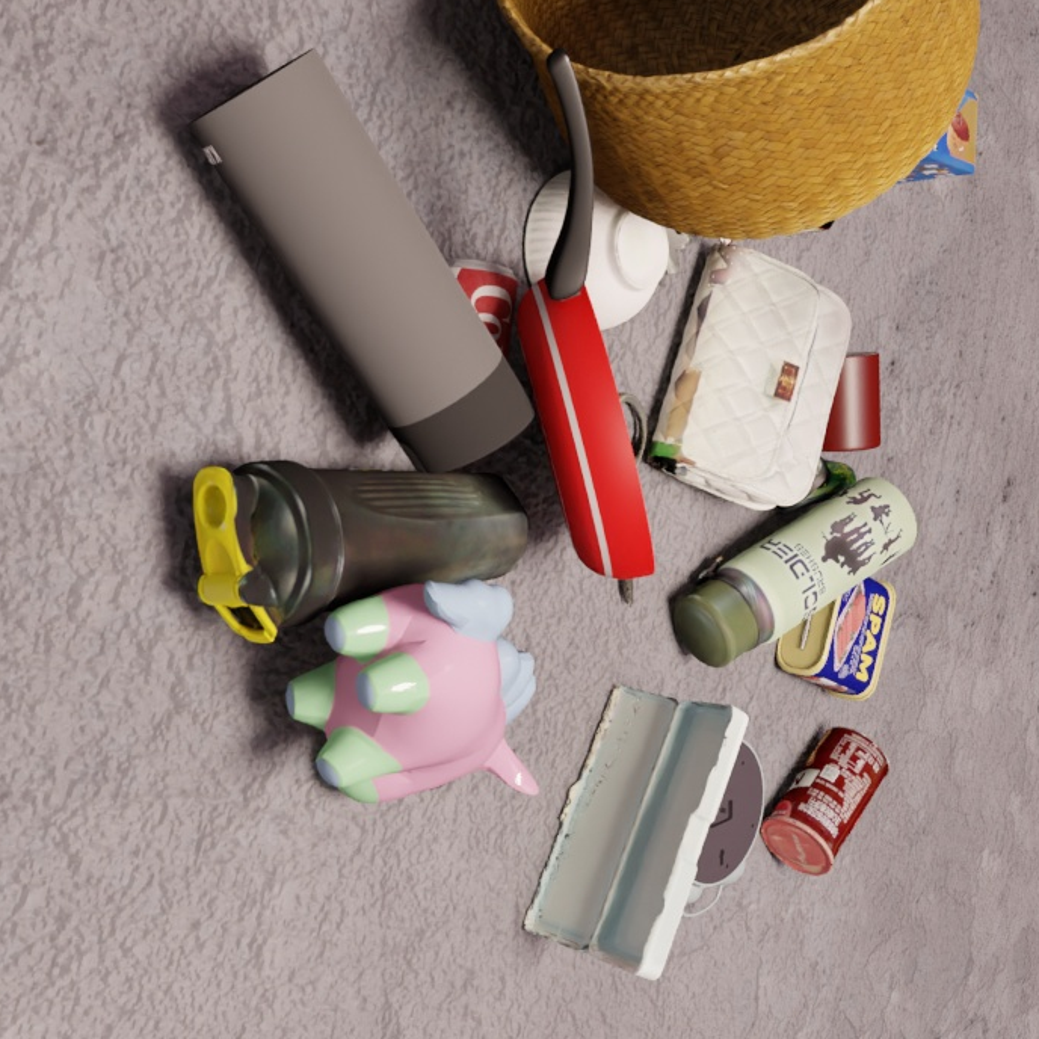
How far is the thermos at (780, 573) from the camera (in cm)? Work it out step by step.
Opposite edges: (679, 645), (908, 500)
Real size across the view ≈ 22.8 cm
Apparent size = √((908 - 679)² + (645 - 500)²) = 271 px
Focal length ≈ 1390 px
Depth = focal length · real size / apparent size = 1390 · 22.8 / 271 = 116.9 cm
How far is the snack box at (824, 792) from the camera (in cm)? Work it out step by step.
Opposite edges: (862, 734), (785, 865)
Real size across the view ≈ 13.8 cm
Apparent size = √((862 - 785)² + (865 - 734)²) = 152 px
Depth = focal length · real size / apparent size = 1390 · 13.8 / 152 = 126.2 cm
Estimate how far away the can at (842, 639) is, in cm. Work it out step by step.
Opposite edges: (862, 581), (861, 700)
Real size across the view ≈ 10.9 cm
Apparent size = √((862 - 861)² + (700 - 581)²) = 119 px
Depth = focal length · real size / apparent size = 1390 · 10.9 / 119 = 127.3 cm
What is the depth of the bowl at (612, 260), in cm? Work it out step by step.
Opposite edges: (526, 213), (655, 292)
Real size across the view ≈ 10.9 cm
Apparent size = √((655 - 526)² + (292 - 213)²) = 151 px
Depth = focal length · real size / apparent size = 1390 · 10.9 / 151 = 100.3 cm
